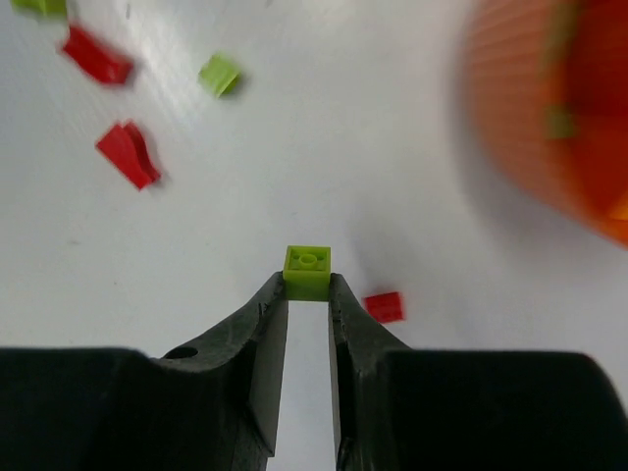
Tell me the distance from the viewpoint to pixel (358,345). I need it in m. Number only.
0.079
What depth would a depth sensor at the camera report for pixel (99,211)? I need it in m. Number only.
0.248
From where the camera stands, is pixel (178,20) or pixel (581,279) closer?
pixel (178,20)
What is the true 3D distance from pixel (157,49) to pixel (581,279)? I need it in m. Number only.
0.312
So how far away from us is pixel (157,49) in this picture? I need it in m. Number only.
0.221
